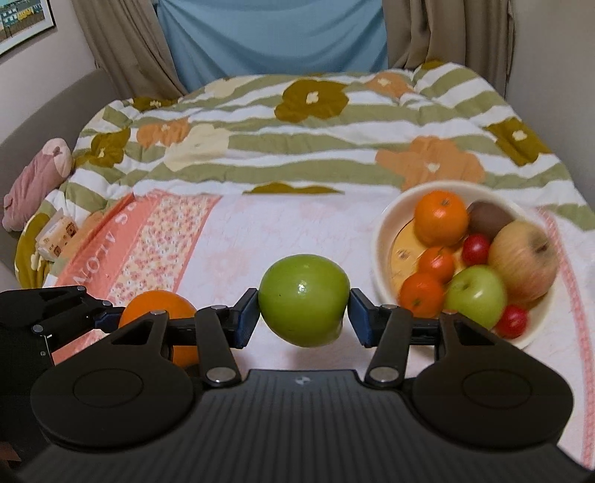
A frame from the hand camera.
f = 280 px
What depth does the camera see the surface at (259, 88) at? No need to be exact.
979 millimeters

Checking: how far is the surface at (380, 351) from my camera right now? No need to be exact.
69 millimeters

The surface at (491, 300) or the surface at (109, 160), farther from camera?
the surface at (109, 160)

